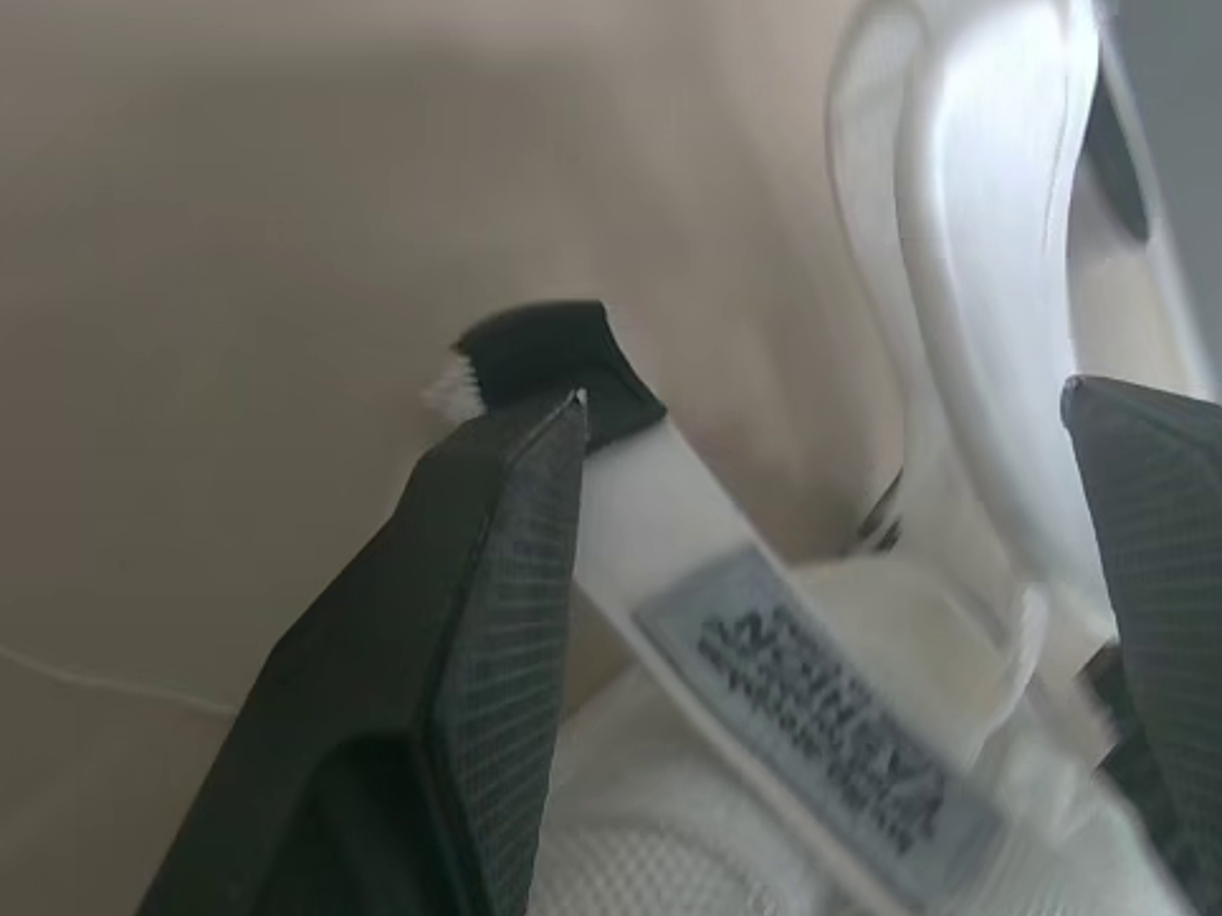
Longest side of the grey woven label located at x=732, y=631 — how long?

about 0.037 m

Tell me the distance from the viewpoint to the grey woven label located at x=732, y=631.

about 0.093 m

